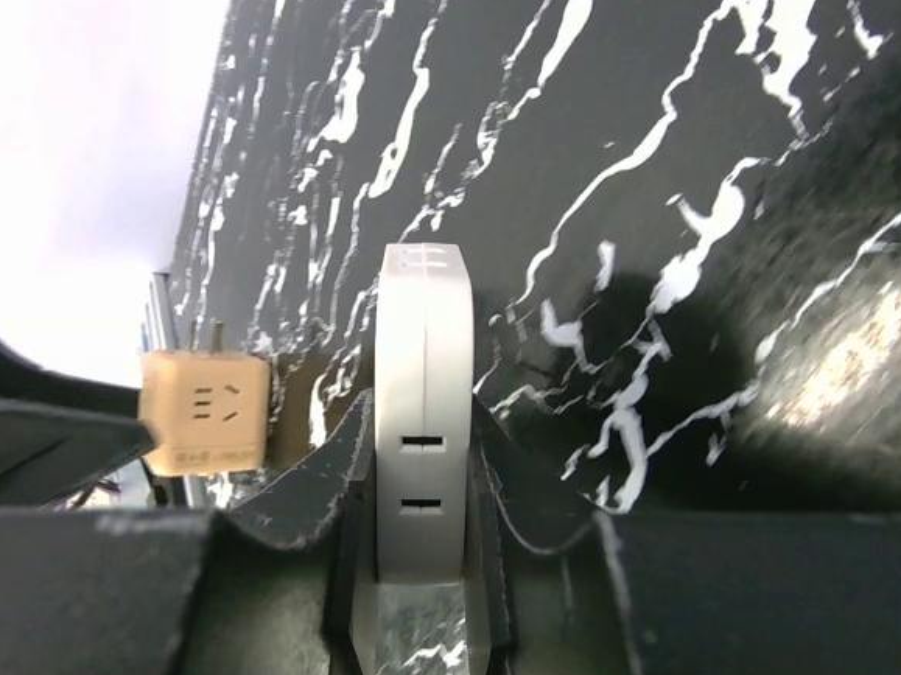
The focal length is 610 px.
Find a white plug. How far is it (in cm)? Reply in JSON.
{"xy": [424, 381], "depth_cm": 10.4}
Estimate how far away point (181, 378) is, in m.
0.295
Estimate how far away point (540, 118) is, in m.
0.163
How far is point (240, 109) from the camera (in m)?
0.397
